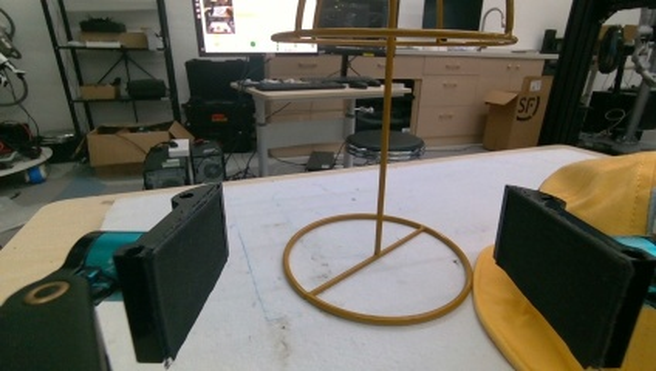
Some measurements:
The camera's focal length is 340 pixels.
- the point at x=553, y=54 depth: 293.6 centimeters.
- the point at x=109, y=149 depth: 218.6 centimeters.
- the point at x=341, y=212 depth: 38.4 centimeters.
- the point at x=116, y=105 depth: 273.9 centimeters.
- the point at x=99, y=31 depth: 246.9 centimeters.
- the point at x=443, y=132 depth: 298.4 centimeters.
